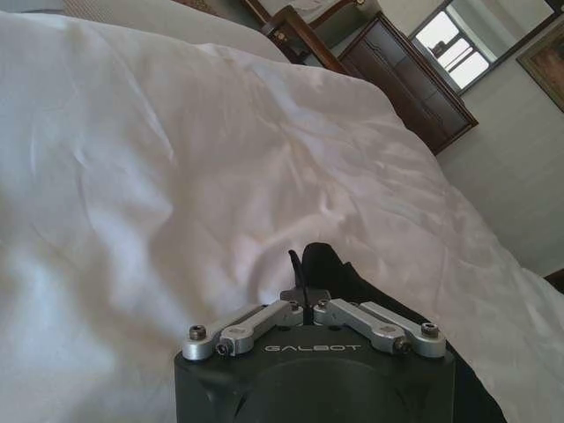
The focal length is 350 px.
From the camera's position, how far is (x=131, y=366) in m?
0.17

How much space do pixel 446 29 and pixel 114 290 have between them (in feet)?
11.11

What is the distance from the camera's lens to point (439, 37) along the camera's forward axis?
2863mm

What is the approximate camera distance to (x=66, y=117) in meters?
0.20

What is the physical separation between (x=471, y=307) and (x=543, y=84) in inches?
118.09

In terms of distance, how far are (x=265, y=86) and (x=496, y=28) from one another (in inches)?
120.17

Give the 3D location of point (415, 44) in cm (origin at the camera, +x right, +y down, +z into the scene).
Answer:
(111.0, -145.3, 292.3)

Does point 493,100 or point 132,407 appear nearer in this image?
point 132,407

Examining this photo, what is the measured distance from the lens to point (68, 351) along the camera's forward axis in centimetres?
15.3

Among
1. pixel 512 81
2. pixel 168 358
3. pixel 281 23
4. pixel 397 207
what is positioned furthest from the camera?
pixel 512 81

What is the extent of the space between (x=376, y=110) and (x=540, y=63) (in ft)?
8.06

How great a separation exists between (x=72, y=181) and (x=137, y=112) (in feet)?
0.23

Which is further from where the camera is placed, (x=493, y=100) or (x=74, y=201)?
(x=493, y=100)

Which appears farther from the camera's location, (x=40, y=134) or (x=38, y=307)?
(x=40, y=134)

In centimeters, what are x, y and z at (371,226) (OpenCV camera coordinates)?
(12.5, 1.4, 49.8)

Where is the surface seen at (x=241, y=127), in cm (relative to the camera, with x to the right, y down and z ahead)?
(-4.3, -9.2, 35.8)

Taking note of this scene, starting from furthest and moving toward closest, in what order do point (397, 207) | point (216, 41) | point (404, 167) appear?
point (216, 41), point (404, 167), point (397, 207)

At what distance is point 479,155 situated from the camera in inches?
119.23

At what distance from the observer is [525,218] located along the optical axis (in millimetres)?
3037

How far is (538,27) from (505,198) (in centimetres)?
134.3

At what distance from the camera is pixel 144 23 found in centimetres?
75.6

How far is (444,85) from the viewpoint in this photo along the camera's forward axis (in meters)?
2.59

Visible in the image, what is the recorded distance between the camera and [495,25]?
2703mm
